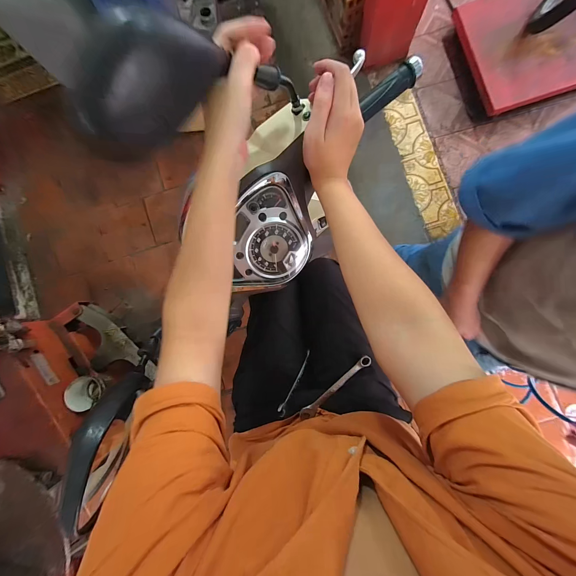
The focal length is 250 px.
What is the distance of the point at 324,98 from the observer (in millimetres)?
284

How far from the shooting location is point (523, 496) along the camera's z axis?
0.16 meters

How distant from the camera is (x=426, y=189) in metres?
1.40

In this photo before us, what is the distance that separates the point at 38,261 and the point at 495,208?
2084 mm

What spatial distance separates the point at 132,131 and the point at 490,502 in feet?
6.38

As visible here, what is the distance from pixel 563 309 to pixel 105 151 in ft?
6.50

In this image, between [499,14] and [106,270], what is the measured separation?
105.51 inches

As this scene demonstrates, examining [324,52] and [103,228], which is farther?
[103,228]

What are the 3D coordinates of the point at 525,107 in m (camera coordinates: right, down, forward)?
(1.346, -1.021, 1.427)

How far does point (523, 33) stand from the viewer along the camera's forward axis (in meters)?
1.34

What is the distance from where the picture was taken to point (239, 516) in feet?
0.62

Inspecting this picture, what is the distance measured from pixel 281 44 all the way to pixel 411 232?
4.683 ft

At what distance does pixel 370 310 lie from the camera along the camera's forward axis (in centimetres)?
28.6

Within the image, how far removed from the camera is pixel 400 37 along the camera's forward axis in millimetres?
1301

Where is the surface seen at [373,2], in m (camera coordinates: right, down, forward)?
(0.408, -1.358, 1.199)

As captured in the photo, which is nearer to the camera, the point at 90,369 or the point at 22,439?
the point at 22,439

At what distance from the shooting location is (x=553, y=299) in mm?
324

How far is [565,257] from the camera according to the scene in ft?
1.05

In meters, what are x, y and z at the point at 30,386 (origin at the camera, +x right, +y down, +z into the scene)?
(-0.977, 0.375, 0.954)

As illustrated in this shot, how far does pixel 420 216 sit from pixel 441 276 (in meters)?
0.96

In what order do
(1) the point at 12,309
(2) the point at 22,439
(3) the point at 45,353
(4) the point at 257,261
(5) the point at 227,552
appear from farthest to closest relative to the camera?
(1) the point at 12,309, (3) the point at 45,353, (2) the point at 22,439, (4) the point at 257,261, (5) the point at 227,552

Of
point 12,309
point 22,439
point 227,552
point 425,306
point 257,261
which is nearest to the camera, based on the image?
point 227,552

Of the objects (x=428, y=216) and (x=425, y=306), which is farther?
(x=428, y=216)
